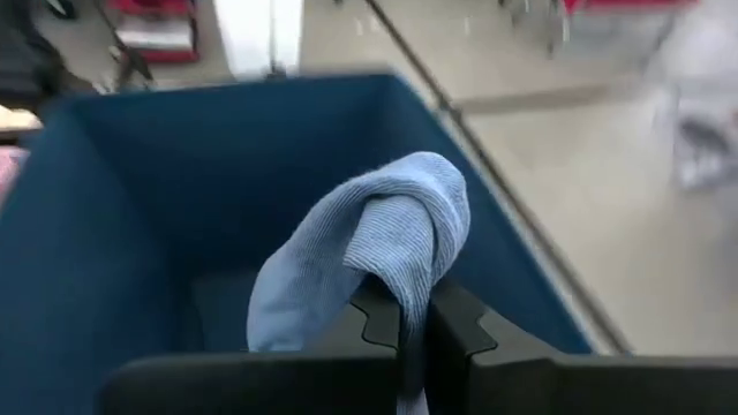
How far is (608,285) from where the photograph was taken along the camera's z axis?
144.7 centimetres

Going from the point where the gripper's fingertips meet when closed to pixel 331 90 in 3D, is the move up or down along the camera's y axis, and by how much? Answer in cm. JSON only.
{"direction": "up", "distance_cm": 12.2}

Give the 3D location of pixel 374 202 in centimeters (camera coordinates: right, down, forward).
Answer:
(0.1, -0.2, 9.9)

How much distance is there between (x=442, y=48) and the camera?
2.346m

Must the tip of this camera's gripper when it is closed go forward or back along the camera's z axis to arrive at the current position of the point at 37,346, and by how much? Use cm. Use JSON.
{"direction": "forward", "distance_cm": 8.9}

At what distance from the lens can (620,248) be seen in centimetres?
156.8

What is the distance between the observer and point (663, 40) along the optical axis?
286.7 centimetres

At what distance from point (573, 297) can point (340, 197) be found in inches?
60.36

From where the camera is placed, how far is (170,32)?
1.773 m

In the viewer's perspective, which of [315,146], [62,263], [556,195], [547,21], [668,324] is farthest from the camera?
[547,21]

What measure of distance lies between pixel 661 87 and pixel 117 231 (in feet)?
10.292

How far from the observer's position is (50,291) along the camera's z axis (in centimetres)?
21.7

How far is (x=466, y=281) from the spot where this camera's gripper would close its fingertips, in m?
0.198

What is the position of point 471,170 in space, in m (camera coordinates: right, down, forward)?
(0.074, -0.030, 0.277)

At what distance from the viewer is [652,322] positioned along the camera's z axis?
1.372 meters

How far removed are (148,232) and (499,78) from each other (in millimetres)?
2274

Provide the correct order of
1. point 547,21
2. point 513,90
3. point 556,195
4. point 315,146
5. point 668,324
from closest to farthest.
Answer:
point 315,146
point 668,324
point 556,195
point 513,90
point 547,21

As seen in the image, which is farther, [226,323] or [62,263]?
[226,323]

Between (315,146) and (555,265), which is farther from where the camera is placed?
(555,265)

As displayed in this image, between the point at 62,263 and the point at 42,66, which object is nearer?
the point at 62,263

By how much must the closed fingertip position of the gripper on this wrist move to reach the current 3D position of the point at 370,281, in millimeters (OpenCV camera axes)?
(-11, -2, -24)

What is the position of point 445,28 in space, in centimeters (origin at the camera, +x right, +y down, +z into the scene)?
(50.2, -123.4, 251.8)

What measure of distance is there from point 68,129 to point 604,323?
1583 millimetres

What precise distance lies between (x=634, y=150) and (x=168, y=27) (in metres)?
2.470

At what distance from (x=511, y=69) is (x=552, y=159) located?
77.5 cm

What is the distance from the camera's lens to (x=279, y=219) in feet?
1.362

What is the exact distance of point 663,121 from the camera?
2.209m
